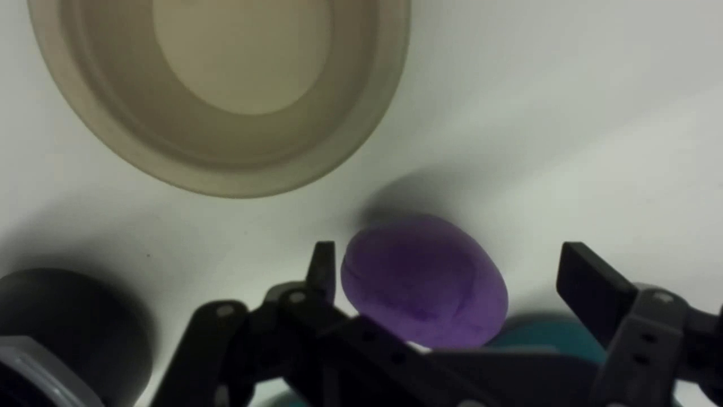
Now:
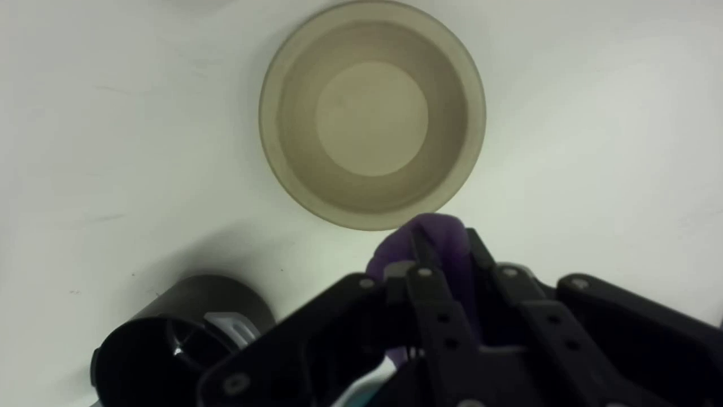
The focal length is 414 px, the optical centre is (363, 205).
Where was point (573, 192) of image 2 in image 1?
[559, 124]
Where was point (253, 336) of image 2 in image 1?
[52, 373]
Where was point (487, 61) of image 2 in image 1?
out of view
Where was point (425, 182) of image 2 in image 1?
[323, 118]
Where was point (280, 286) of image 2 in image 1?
[151, 277]
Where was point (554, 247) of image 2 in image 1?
[532, 206]
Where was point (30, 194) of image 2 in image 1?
out of view
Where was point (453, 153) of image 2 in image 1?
[361, 68]
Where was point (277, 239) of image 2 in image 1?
[132, 213]
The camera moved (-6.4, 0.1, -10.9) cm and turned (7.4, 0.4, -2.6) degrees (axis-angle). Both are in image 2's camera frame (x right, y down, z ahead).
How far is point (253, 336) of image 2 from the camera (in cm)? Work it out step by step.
In image 1: (52, 373)
Lens distortion: small
Corrected for the turn = (52, 373) rotated by (-7.4, -0.4, 2.6) degrees = (19, 424)
Shift in x = 19 − 253 = -234 px
Pixels from centre = 19 − 363 = -344 px
Depth = (focal length × move right − pixels from centre × move ahead) ÷ shift = (414 × (-6.4) − (-344) × (-10.9)) ÷ (-234) = (-2649.6 − 3749.6) ÷ (-234) = -6399.2 ÷ (-234) = 27.3 cm
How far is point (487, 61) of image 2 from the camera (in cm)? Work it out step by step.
In image 1: out of view, so can't triangulate
Estimated depth ≈ 31.1 cm
